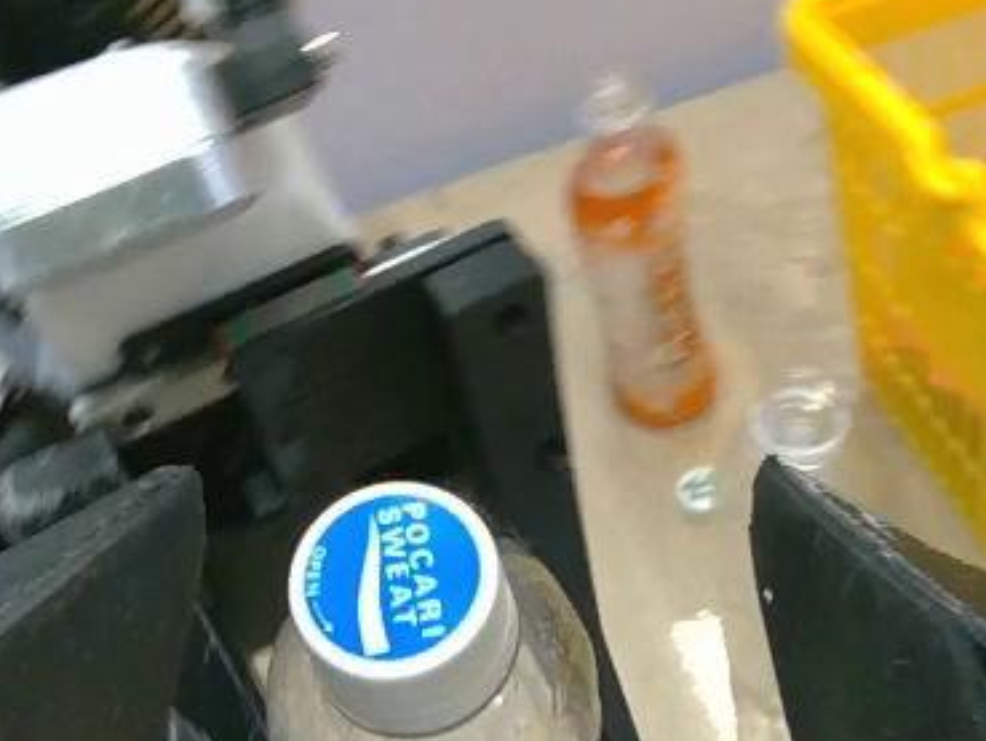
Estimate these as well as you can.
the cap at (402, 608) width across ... 3cm.
